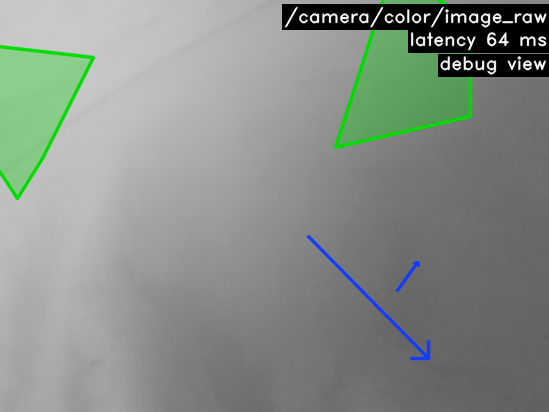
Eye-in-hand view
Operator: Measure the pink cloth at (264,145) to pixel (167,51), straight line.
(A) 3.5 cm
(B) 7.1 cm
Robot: (A) 3.5 cm
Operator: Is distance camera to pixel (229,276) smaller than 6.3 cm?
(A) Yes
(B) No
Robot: (B) No
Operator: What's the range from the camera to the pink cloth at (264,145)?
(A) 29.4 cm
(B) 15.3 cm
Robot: (B) 15.3 cm
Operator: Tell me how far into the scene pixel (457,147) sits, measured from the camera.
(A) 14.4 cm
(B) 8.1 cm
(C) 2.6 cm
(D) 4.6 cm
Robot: (A) 14.4 cm
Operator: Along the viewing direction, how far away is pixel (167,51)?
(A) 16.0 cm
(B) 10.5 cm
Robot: (A) 16.0 cm
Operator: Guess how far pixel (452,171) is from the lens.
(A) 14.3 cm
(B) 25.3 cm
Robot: (A) 14.3 cm
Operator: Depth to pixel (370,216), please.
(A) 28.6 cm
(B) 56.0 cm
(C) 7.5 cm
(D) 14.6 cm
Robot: (D) 14.6 cm
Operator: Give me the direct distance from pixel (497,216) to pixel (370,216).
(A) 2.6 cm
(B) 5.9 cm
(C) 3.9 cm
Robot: (A) 2.6 cm
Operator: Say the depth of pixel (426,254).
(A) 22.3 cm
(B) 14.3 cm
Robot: (B) 14.3 cm
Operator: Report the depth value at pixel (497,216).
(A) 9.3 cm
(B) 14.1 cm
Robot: (B) 14.1 cm
